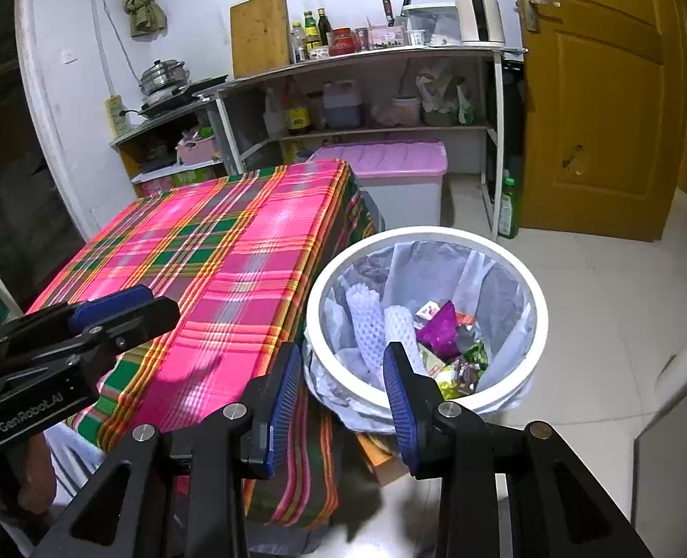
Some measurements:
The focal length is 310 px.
Distance from camera: which is greater, the purple wrapper at 439,329 or the pink-lidded storage box at 391,158? Reply in plain English.
=> Of the purple wrapper at 439,329 and the pink-lidded storage box at 391,158, the one sitting further away is the pink-lidded storage box.
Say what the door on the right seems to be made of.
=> Brown wood, by the look of it
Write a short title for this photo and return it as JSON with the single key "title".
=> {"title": "Gripper Beside a Lined Bin and Plaid-Covered Table"}
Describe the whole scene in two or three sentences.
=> Black gripper jaws reach into view in a kitchen-like room, near a round bin lined with a plastic bag and holding wrappers and white foam netting. To the left is a table covered with a bright plaid cloth. Behind it are shelves with bottles and containers, and a brown door stands at the right.
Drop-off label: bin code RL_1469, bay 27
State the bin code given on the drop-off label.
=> The bin code on the label is RL_1469.
